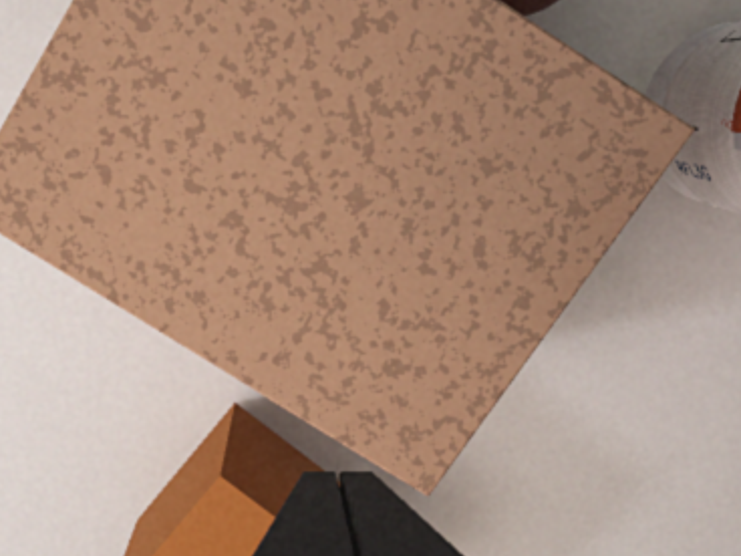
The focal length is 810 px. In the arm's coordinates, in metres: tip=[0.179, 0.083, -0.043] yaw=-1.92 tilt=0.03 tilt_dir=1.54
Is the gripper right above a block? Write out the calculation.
Block: pixel (208, 518)
Where the gripper would land: (326, 367)
Gap right in the image ≈ -0.033 m
Gap up in the image ≈ -0.059 m
Image right, in the arm's axes = (cos(yaw), sin(yaw)) = (cos(-1.92), sin(-1.92)) = (-0.342, -0.940)
Image up, in the arm's axes = (-sin(yaw), cos(yaw)) = (0.940, -0.342)
Move = gap right · image right + gap up · image up = -0.033 · (-0.342, -0.940) + (-0.059) · (0.940, -0.342) = (-0.044, 0.051) m
Goal = tip + move = (0.179, 0.083) + (-0.044, 0.051) = (0.135, 0.134) m
Length of the move = √((-0.044)² + 0.051²) = 0.067 m
Lined up (within 0.02 m)? 0.067 ≥ 0.02, so no
